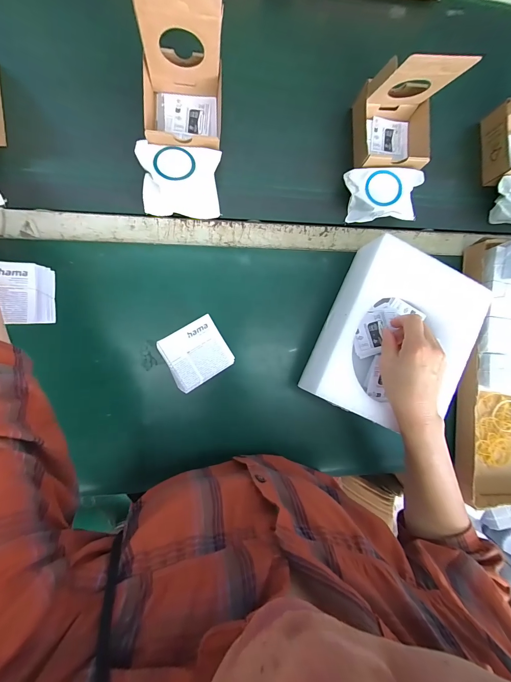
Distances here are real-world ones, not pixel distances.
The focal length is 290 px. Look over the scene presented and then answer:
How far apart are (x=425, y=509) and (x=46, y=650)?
385 mm

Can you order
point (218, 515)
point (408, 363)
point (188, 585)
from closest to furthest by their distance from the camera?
point (188, 585) < point (218, 515) < point (408, 363)

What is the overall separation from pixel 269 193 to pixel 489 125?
0.37 metres

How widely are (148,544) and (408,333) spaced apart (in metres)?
0.34

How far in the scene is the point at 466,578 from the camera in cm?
30.9

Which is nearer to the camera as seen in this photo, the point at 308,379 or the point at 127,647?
the point at 127,647

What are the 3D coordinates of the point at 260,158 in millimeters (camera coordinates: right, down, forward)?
(10, -329, 530)

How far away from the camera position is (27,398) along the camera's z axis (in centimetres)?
25.0

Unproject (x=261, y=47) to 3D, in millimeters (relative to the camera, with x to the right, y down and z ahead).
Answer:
(10, -480, 481)

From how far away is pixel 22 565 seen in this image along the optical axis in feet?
0.59

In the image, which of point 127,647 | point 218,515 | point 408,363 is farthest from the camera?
point 408,363

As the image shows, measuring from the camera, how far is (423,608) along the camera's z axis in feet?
0.75

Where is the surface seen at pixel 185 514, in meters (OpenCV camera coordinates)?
(-0.060, 0.151, 0.255)

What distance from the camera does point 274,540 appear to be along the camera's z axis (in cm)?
23.3

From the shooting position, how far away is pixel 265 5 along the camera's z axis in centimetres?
46.1

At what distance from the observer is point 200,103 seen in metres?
0.42

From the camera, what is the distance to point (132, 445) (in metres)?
0.45

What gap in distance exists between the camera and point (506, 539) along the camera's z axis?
2.333 ft

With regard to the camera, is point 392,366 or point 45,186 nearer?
point 392,366

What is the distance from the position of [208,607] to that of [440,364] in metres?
0.33

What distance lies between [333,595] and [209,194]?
0.45 m

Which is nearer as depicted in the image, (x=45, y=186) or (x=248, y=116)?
(x=45, y=186)

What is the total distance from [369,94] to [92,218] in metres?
0.43
